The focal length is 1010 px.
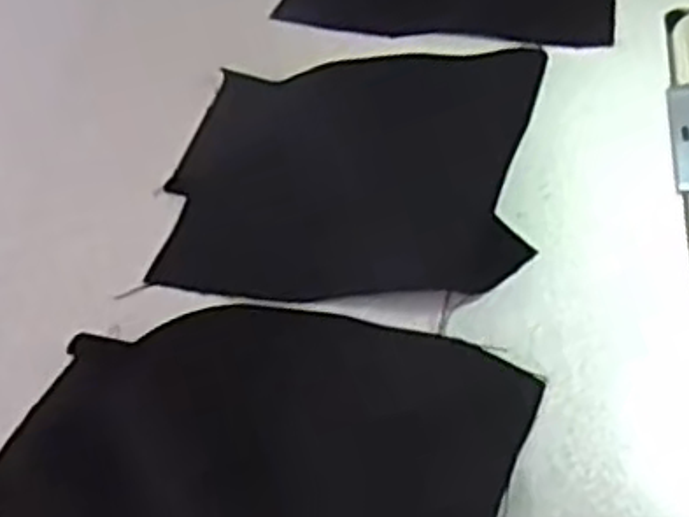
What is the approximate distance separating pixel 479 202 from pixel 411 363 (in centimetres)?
7.7

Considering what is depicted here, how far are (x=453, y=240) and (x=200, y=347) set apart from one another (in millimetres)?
107

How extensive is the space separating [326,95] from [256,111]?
3.2 cm

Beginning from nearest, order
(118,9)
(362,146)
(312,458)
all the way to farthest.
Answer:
(312,458)
(362,146)
(118,9)

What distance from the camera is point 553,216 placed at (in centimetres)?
41.1

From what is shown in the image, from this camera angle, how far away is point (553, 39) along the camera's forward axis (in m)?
0.471

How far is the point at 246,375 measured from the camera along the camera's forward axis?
0.371m

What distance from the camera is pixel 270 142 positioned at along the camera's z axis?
437mm

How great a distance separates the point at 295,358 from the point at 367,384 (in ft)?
0.093

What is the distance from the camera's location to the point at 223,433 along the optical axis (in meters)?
0.362

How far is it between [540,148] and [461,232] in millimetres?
59

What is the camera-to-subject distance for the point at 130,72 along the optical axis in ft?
1.538

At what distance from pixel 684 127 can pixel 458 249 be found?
12.0 cm

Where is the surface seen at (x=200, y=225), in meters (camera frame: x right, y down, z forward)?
(-0.057, -0.013, 0.417)

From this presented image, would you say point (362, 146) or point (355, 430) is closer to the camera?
point (355, 430)

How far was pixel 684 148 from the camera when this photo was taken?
1.389ft

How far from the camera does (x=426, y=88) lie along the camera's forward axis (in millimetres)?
452

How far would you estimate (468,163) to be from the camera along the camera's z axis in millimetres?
422

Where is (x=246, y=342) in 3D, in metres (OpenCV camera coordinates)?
(-0.036, 0.031, 0.376)

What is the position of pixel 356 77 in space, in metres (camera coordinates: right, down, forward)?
(0.006, -0.082, 0.463)

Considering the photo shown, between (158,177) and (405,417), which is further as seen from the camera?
(158,177)

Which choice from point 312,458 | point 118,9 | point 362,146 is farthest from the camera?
point 118,9

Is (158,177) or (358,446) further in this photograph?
(158,177)
